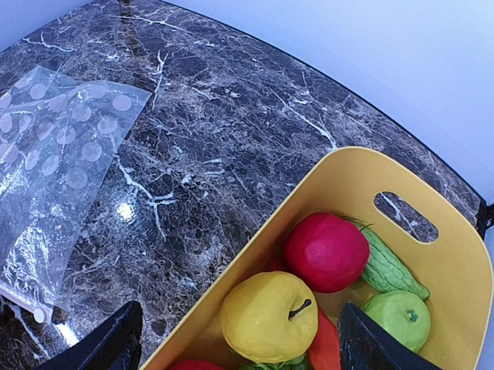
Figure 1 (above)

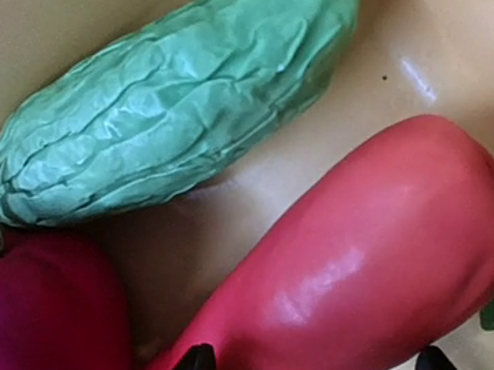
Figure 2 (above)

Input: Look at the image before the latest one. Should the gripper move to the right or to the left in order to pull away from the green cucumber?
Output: Left
